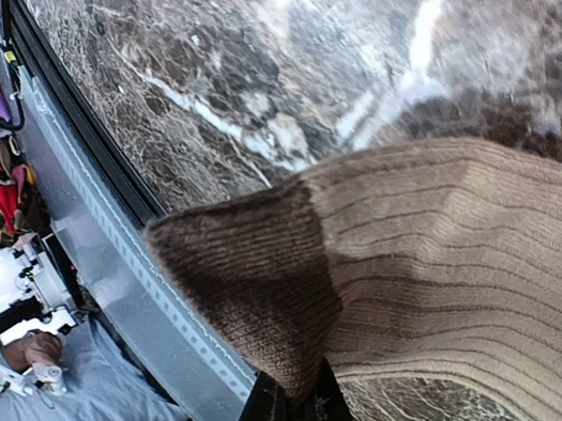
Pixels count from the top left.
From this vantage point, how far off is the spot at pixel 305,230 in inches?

The camera depth at the spot at pixel 305,230 is 3.0 inches.

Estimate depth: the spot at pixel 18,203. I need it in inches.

The spot at pixel 18,203 is at a depth of 20.3 inches.

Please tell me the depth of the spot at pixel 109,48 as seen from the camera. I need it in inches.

Looking through the camera, the spot at pixel 109,48 is about 5.9 inches away.

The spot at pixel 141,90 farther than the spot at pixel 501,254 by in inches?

The front-to-back separation from the spot at pixel 501,254 back to the spot at pixel 141,90 is 3.0 inches.

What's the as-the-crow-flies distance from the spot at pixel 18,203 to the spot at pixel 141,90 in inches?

The distance of the spot at pixel 18,203 from the spot at pixel 141,90 is about 21.1 inches.

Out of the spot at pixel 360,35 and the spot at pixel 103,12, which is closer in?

Checking the spot at pixel 360,35 against the spot at pixel 103,12, the one with less depth is the spot at pixel 360,35.

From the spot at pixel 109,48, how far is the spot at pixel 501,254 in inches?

Between the spot at pixel 109,48 and the spot at pixel 501,254, the distance is 6.9 inches.

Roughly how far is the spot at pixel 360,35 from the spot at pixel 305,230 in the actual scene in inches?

The actual distance between the spot at pixel 360,35 and the spot at pixel 305,230 is close to 1.7 inches.

